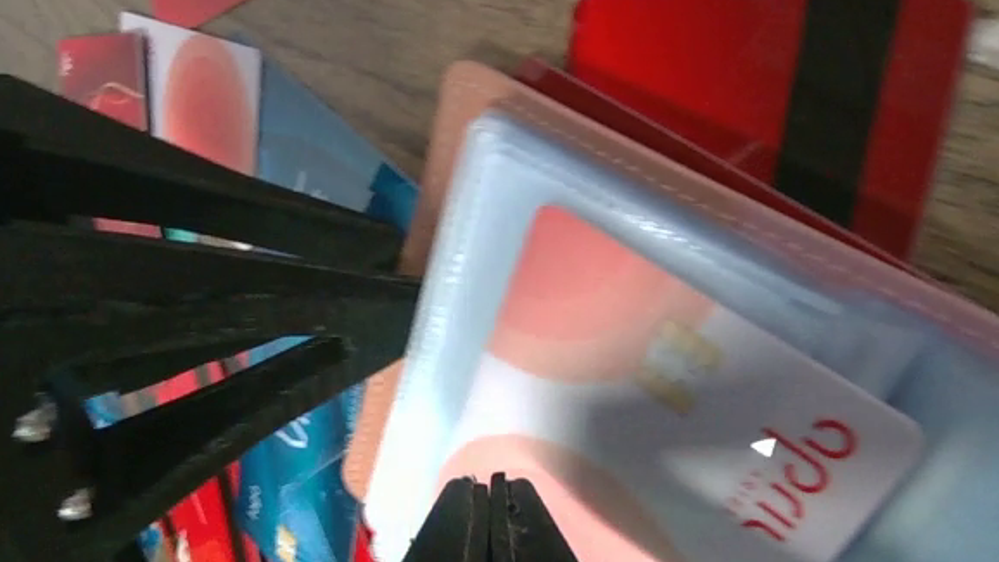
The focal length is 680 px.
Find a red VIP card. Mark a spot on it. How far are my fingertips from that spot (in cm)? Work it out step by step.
Where the fingertips would meet: pixel (488, 518), depth ≈ 9.5 cm
Red VIP card: pixel (835, 80), depth ≈ 8.4 cm
Forward = object depth - fingertip depth = 8.4 - 9.5 = -1.1 cm
Right of the fingertips ≈ 4.3 cm
Down from the fingertips ≈ -5.9 cm
Straight-line distance = √(forward² + right² + down²) = √((-1.1)² + 4.3² + (-5.9)²) = 7.4 cm
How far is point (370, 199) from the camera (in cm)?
14.8
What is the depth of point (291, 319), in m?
0.109
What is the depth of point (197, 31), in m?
0.188
